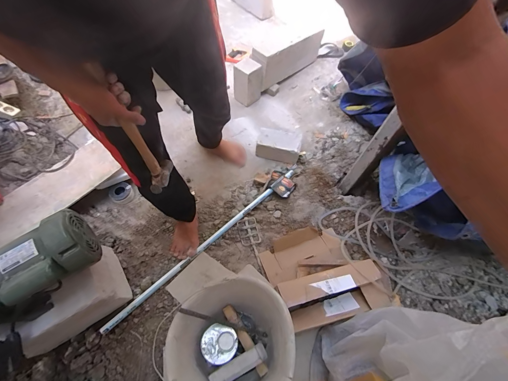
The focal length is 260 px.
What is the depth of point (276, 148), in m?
1.15
